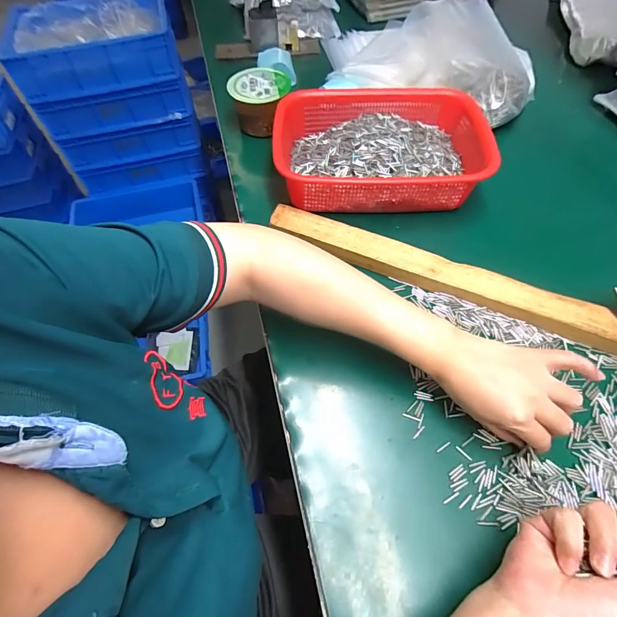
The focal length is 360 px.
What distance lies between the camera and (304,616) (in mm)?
458

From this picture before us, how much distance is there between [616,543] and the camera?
9.47 inches

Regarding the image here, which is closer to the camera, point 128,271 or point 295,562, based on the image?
point 128,271

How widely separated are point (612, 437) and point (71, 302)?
1.549ft

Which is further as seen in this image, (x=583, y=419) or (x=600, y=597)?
(x=583, y=419)

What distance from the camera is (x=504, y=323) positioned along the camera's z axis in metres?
0.419

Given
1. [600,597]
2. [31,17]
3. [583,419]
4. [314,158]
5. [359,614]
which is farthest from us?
[31,17]

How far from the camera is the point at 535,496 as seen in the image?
1.058 feet

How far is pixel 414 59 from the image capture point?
62.3 cm

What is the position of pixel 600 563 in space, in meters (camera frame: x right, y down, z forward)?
(0.188, 0.165, 0.236)

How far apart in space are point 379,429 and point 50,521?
0.275m

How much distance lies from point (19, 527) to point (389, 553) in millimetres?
271

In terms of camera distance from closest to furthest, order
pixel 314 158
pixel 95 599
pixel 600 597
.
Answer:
1. pixel 95 599
2. pixel 600 597
3. pixel 314 158

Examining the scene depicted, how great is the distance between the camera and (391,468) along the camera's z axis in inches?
13.38

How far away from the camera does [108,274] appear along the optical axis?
0.237m

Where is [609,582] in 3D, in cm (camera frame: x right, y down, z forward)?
(19.0, 17.4, 23.2)

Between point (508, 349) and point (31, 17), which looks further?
point (31, 17)

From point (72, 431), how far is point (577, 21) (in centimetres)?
105.3

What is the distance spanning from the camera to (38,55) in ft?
2.763

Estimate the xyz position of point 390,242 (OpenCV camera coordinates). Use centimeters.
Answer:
(10.1, -8.2, 45.7)

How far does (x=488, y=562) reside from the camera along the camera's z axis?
299 millimetres

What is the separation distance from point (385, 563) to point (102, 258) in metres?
0.326

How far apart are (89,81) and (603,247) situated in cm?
115.9
